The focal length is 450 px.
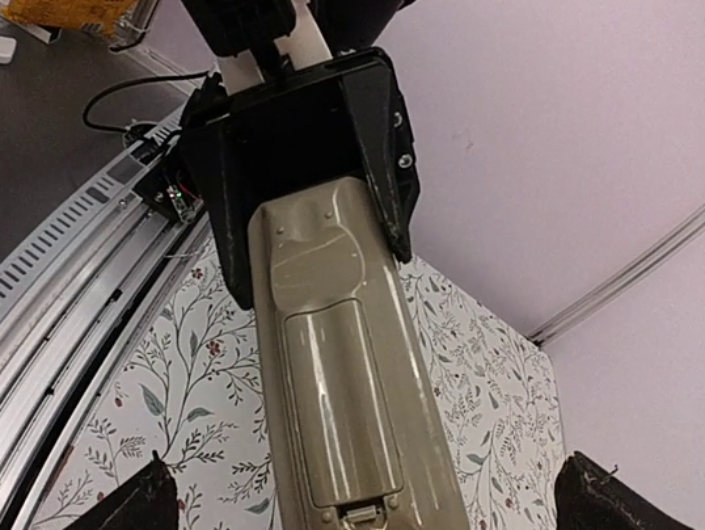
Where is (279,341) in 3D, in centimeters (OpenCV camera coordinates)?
(-2.0, 2.2, 12.4)

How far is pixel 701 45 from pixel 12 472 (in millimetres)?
1017

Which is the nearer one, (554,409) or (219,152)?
(219,152)

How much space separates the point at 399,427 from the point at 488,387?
64.7 centimetres

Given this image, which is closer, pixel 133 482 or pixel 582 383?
pixel 133 482

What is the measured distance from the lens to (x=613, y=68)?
58.2 cm

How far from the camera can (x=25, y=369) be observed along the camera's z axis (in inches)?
12.03

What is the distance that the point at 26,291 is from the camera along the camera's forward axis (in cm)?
34.1

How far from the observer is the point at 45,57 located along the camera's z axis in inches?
19.93

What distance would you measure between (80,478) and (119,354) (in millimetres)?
126

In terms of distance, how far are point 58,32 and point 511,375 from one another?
969mm

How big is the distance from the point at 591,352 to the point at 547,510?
1.149 feet

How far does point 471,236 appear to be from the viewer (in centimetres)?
83.0

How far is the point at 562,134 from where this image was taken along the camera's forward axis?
0.673m

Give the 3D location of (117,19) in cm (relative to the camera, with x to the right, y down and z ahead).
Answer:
(-38.1, -39.3, 57.6)

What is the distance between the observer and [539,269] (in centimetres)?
85.2

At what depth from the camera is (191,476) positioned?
0.347m

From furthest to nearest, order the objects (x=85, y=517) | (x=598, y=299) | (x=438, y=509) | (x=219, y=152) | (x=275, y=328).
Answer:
1. (x=598, y=299)
2. (x=219, y=152)
3. (x=275, y=328)
4. (x=438, y=509)
5. (x=85, y=517)

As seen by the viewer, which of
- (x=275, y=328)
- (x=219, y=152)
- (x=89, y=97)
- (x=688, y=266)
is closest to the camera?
(x=275, y=328)

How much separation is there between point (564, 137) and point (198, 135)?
0.676 metres

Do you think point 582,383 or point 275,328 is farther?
point 582,383

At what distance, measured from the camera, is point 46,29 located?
0.507 meters

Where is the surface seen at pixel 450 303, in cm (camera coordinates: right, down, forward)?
(17.2, 6.8, 77.3)
